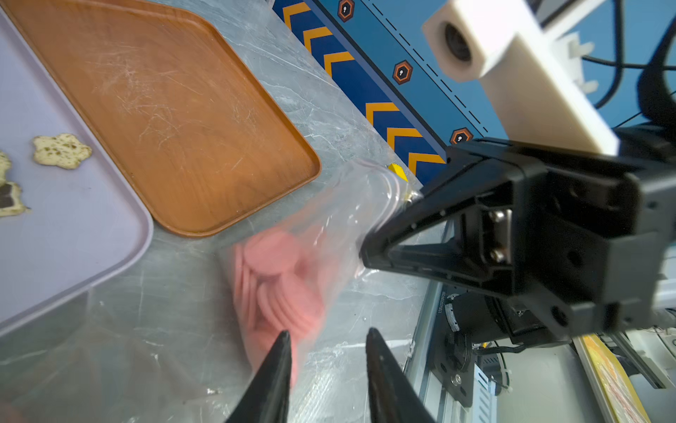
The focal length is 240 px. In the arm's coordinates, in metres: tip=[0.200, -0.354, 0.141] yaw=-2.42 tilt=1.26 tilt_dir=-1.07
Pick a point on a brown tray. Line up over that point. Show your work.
Brown tray: at (198, 137)
Where the gripper would land: (232, 382)
Gap right in the image ~ -0.097 m
Gap up in the image ~ 0.203 m
Image right, in the arm's axes = (cos(yaw), sin(yaw)) = (cos(-2.42), sin(-2.42)) = (-0.751, -0.661)
Image up, in the arm's axes = (-sin(yaw), cos(yaw)) = (0.661, -0.751)
Move = gap right * image right + gap up * image up = -0.097 * (-0.751, -0.661) + 0.203 * (0.661, -0.751) = (0.207, -0.088) m
Goal = tip + move = (0.200, -0.354) + (0.207, -0.088) = (0.407, -0.442) m
Length of the move = sqrt(0.207**2 + (-0.088)**2) = 0.225 m
Already lined up (within 0.02 m)? 0.225 >= 0.02, so no
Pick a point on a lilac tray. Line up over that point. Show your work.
Lilac tray: at (83, 234)
Where the gripper would land: (232, 382)
Gap right in the image ~ -0.127 m
Gap up in the image ~ 0.072 m
Image right, in the arm's axes = (cos(yaw), sin(yaw)) = (cos(-2.42), sin(-2.42)) = (-0.751, -0.661)
Image up, in the arm's axes = (-sin(yaw), cos(yaw)) = (0.661, -0.751)
Move = gap right * image right + gap up * image up = -0.127 * (-0.751, -0.661) + 0.072 * (0.661, -0.751) = (0.143, 0.030) m
Goal = tip + move = (0.200, -0.354) + (0.143, 0.030) = (0.343, -0.324) m
Length of the move = sqrt(0.143**2 + 0.030**2) = 0.146 m
Already lined up (within 0.02 m)? 0.146 >= 0.02, so no
